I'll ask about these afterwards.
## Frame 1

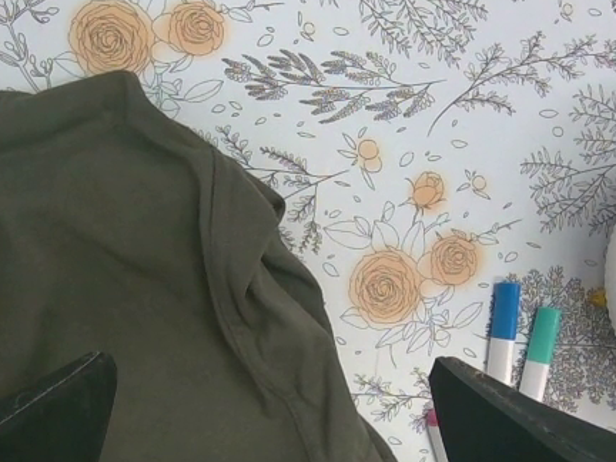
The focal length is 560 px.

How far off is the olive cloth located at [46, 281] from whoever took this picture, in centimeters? approx. 23.4 cm
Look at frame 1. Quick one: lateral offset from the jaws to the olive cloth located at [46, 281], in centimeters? left by 9.6 cm
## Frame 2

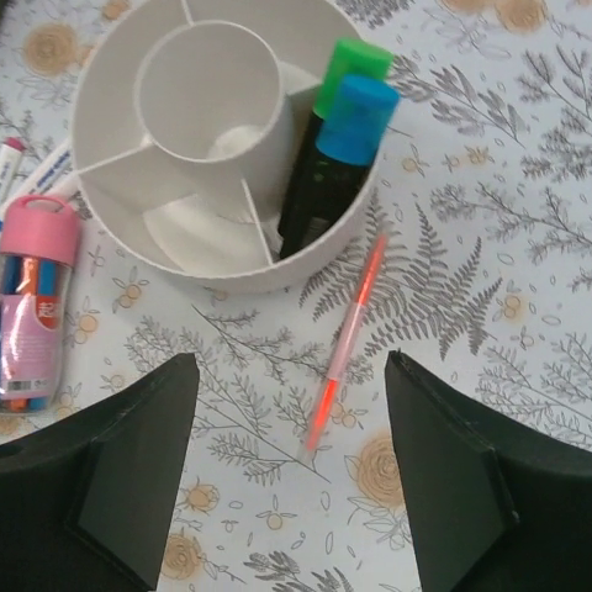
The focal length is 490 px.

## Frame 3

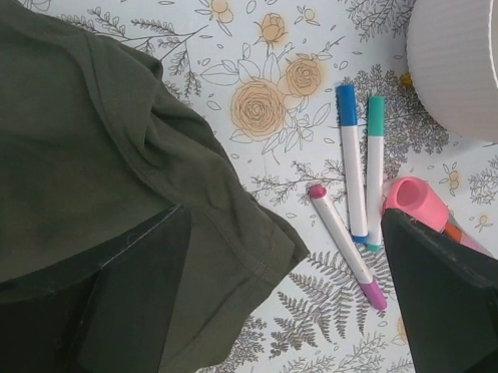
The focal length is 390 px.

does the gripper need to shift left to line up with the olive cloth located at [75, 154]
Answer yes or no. yes
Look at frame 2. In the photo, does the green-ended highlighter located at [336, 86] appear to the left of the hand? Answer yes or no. no
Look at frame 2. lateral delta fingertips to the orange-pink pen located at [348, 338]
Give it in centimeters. right by 3.3 cm
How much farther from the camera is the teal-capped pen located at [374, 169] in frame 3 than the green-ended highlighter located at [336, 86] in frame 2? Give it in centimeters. 9.6 cm
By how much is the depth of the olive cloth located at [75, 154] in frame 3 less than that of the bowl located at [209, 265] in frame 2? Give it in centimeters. 7.6 cm
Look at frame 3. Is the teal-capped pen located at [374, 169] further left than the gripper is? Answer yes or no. no
